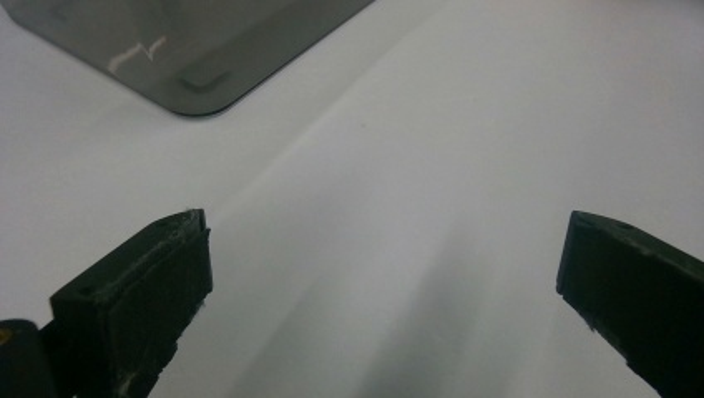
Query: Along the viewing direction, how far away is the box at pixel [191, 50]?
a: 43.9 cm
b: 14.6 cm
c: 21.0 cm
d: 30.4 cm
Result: c: 21.0 cm
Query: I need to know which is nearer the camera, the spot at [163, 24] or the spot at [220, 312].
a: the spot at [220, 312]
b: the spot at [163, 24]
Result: a: the spot at [220, 312]
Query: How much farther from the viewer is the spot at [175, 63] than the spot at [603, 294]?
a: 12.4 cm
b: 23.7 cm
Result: a: 12.4 cm
